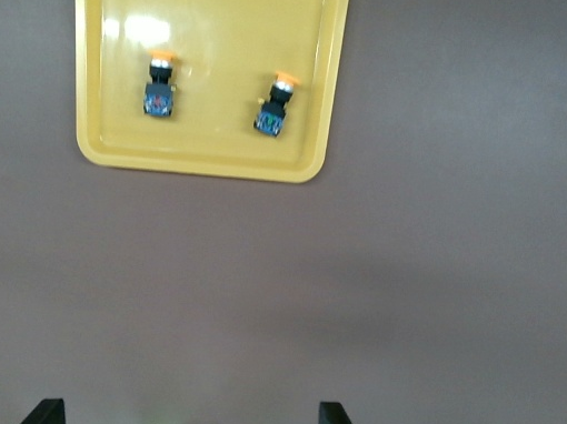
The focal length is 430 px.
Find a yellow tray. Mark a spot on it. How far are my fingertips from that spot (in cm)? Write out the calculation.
Where the fingertips would meet: pixel (196, 411), depth ≈ 16.4 cm
Yellow tray: pixel (212, 52), depth ≈ 56.7 cm
Forward = object depth − fingertip depth = 56.7 − 16.4 = 40.3 cm
Right of the fingertips ≈ -0.6 cm
Down from the fingertips ≈ -32.8 cm
Straight-line distance = √(forward² + right² + down²) = √(40.3² + (-0.6)² + (-32.8)²) = 52.0 cm
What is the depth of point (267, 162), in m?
0.608
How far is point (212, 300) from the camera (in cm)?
67.1
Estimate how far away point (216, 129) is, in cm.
59.6
